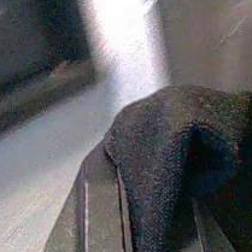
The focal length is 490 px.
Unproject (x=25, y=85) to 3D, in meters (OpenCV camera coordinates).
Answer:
(-0.109, -0.045, 0.519)

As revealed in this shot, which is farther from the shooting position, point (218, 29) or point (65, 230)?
point (218, 29)

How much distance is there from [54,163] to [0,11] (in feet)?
0.574

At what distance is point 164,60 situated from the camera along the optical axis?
420 mm

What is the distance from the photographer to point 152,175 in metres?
0.081

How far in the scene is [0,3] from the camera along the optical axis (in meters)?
0.507

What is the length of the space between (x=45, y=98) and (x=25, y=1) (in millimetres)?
123

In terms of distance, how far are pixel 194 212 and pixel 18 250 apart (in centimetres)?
42.4

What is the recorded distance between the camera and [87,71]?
1.861 ft

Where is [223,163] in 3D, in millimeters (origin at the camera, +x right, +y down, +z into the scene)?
(16, 6, 85)

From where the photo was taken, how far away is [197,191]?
8.8 centimetres

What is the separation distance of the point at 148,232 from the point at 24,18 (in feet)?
1.606

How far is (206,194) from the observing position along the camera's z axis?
0.089 metres

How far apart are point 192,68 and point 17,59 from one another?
204mm

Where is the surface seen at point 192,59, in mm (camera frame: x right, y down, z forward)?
(54, -56, 409)

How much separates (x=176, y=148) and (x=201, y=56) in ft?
1.096

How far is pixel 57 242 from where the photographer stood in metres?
0.079

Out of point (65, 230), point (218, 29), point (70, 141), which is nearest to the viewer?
point (65, 230)

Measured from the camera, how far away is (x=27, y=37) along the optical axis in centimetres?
53.3

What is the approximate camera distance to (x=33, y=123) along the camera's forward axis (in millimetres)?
498

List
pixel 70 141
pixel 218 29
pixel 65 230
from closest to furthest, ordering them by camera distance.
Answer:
pixel 65 230, pixel 218 29, pixel 70 141

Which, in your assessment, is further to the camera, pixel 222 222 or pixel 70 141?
pixel 70 141
